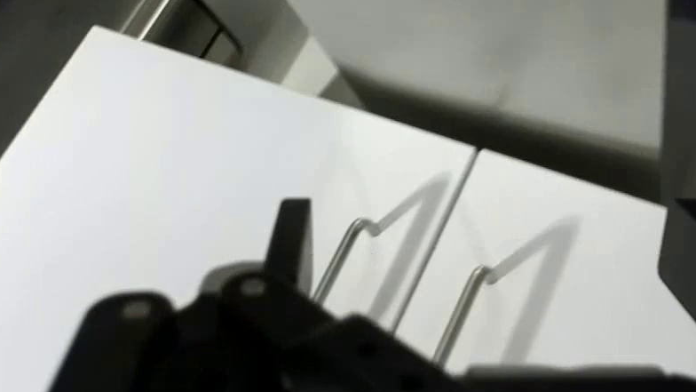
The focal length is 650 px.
> What's the depth of the dark grey metal box seen at [3, 58] in this frame in inches?
about 35.5in
> Going by depth from the camera, is the spot at pixel [264, 12] the nearer one relative to the spot at pixel [154, 172]? (yes/no)
no
> What's the as-the-crow-flies distance from the dark grey metal box seen at [3, 58] to the spot at pixel [67, 5] in inches?
about 4.5in
> How far from the spot at pixel [154, 172] is the spot at pixel [289, 243] in inches?
about 15.8in
> Less than 30in from the camera: is that where the spot at pixel [233, 208] is? (yes/no)
yes
> I want to know how far the spot at pixel [67, 5] is from the camera. Use inches.
about 35.7in
